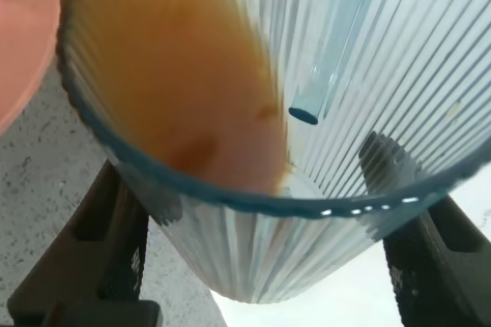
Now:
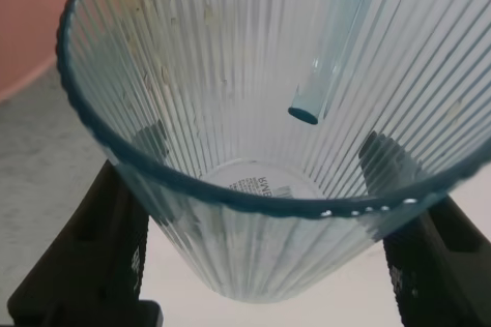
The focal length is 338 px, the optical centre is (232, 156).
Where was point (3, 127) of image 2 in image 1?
[37, 189]
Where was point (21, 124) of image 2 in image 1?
[55, 181]
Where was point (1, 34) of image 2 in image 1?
out of view
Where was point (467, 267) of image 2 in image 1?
on the gripper
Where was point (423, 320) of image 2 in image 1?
on the gripper
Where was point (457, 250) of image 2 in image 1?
on the gripper
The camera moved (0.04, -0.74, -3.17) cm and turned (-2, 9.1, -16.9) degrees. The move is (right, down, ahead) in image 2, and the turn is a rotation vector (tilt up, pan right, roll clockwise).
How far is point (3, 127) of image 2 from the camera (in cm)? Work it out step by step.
Match in image 1: (37, 189)
Lens distortion: small
Without the rotation = (37, 189) rotated by (2, -9.1, 16.9) degrees = (-41, 107)
Disparity in x = -41 - 3 = -44 px
Pixels from centre = -41 - 232 = -273 px
Depth = (focal length * move right - pixels from centre * move ahead) / disparity = (338 * 0.04 - (-273) * (-3.17)) / (-44) = (13.52 - 865.41) / (-44) = -851.89 / (-44) = 19.4 cm
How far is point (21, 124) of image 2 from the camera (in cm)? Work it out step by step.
Match in image 1: (55, 181)
Lens distortion: small
Without the rotation = (55, 181) rotated by (2, -9.1, 16.9) degrees = (-18, 105)
Disparity in x = -18 - 21 = -39 px
Pixels from centre = -18 - 232 = -250 px
Depth = (focal length * move right - pixels from centre * move ahead) / disparity = (338 * 0.04 - (-250) * (-3.17)) / (-39) = (13.52 - 792.5) / (-39) = -778.98 / (-39) = 20.0 cm
